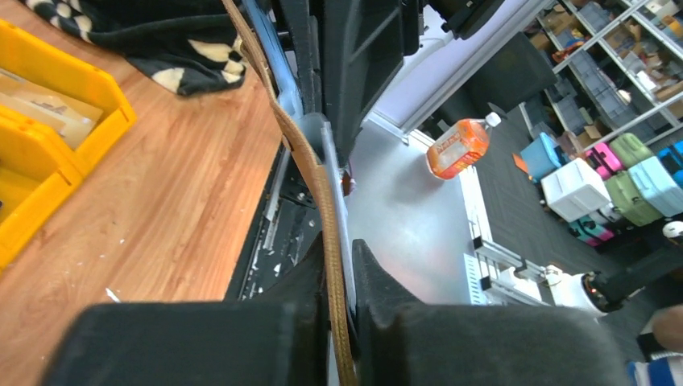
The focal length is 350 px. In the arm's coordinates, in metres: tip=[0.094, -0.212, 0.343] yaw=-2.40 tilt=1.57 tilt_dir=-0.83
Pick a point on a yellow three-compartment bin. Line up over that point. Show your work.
Yellow three-compartment bin: pixel (46, 169)
Going straight down, the gripper lands at: (187, 380)
Offset right in the image ≈ -0.210 m
Offset up in the image ≈ 0.172 m
Image right, in the arm's axes = (cos(yaw), sin(yaw)) = (cos(-2.40), sin(-2.40)) = (-0.737, -0.675)
Image up, in the arm's axes = (-sin(yaw), cos(yaw)) = (0.675, -0.737)
Move = offset right × image right + offset up × image up = -0.210 × (-0.737, -0.675) + 0.172 × (0.675, -0.737) = (0.271, 0.015) m
New position = tip + move = (0.094, -0.212) + (0.271, 0.015) = (0.365, -0.197) m
Length of the move = √(0.271² + 0.015²) = 0.271 m
Lined up before moving (within 0.02 m)? 0.271 ≥ 0.02, so no
